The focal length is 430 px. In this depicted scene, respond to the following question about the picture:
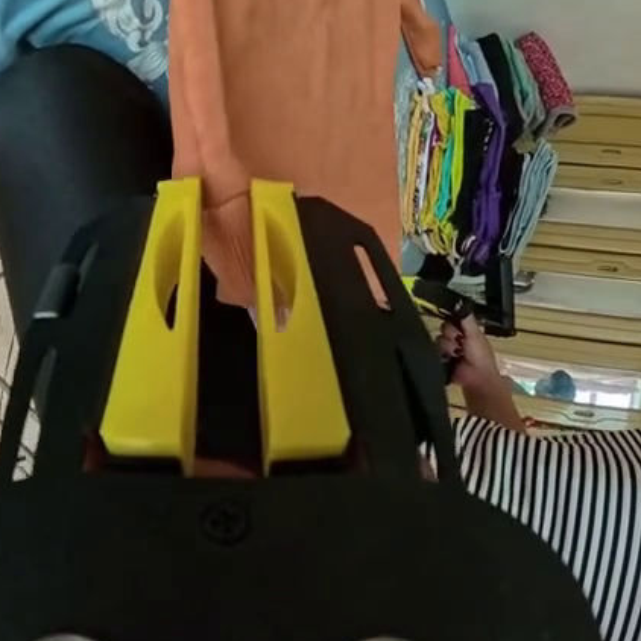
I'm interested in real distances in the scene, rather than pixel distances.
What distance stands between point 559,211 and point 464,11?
1146 mm

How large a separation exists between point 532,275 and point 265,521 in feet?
7.876

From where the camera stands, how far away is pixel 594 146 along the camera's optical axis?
1.957 m

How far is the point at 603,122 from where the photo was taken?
76.08 inches

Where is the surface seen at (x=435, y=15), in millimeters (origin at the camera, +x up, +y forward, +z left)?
(1063, 1288, -481)

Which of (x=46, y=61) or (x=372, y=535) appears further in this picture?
(x=46, y=61)

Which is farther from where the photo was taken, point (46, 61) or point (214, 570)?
point (46, 61)

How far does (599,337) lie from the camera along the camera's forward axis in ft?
6.709

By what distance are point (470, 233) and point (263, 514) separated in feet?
3.723

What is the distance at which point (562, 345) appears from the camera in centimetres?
211.4

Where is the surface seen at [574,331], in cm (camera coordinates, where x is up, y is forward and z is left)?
(-12.8, 208.7, -132.0)

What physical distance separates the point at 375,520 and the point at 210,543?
0.90 inches

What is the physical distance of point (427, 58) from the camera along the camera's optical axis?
3.536 ft

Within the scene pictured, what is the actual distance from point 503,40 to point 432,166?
115.6 centimetres

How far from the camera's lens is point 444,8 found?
4.764 ft

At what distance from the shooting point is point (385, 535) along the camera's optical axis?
0.059 metres

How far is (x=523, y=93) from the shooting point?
1538 mm

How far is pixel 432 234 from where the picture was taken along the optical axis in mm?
1160

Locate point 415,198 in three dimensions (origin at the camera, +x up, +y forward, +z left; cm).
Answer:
(31.3, 111.0, -26.1)

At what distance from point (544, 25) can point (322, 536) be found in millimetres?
2203

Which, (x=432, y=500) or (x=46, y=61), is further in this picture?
(x=46, y=61)
